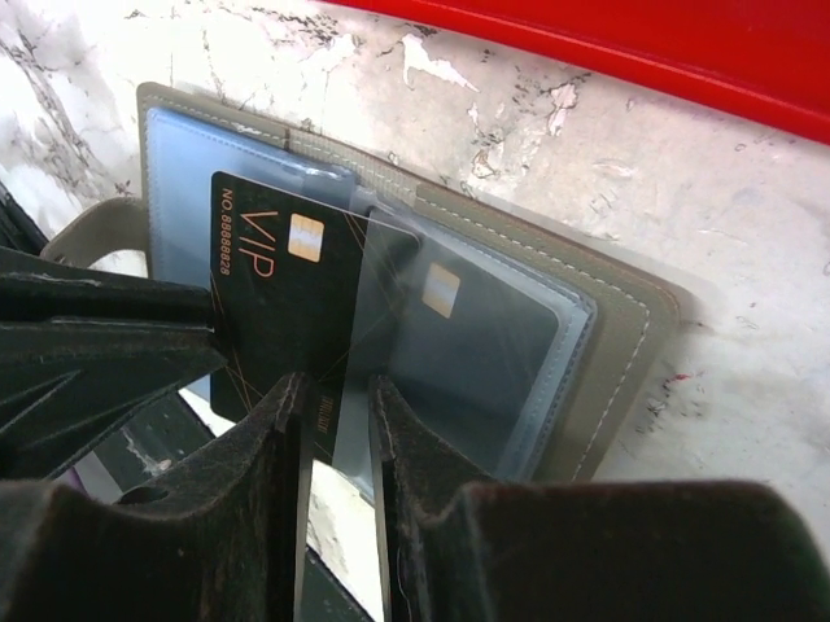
Q: To grab the black credit card @ 285,240, do I steer left or right? Tell me briefly.
A: Left, judging by the image.
